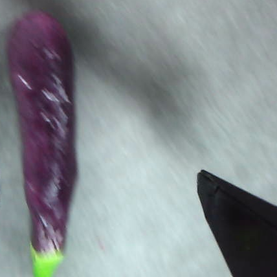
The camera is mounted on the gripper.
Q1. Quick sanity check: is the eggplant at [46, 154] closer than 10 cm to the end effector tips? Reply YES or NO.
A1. YES.

